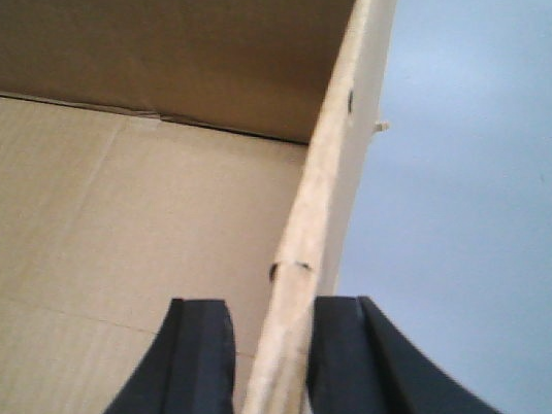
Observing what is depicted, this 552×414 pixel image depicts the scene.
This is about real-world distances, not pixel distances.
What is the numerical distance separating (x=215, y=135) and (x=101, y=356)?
160 mm

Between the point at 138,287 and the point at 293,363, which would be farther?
the point at 138,287

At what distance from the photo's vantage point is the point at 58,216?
1.083 feet

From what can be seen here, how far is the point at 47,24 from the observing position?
0.294m

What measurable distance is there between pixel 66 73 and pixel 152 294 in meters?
0.158

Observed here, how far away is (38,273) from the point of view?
312mm

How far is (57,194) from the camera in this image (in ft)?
1.110

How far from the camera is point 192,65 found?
1.000ft

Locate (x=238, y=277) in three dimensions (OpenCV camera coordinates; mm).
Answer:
(-22, 42, 300)

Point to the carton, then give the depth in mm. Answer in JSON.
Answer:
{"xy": [89, 221], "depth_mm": 327}

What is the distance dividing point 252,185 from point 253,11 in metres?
0.118

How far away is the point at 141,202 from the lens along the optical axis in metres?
0.332

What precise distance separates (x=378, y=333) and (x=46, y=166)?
31.7cm

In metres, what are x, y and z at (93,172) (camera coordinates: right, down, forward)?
(-0.125, -0.024, 0.346)

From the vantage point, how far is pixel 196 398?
0.260 ft

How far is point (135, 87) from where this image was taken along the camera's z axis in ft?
1.094
